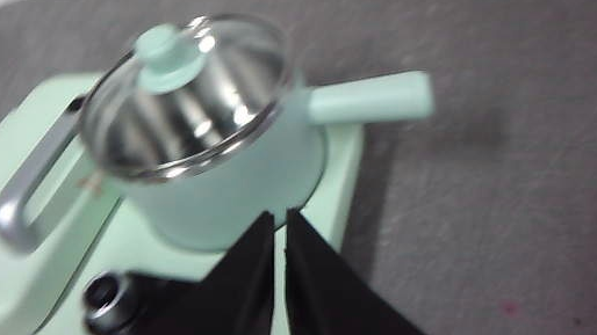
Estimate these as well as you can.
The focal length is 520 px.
Determine if the lid is positioned left of the end effector.
yes
how far ahead of the gripper tips is the lid along its axis
In cm, please.
21.8
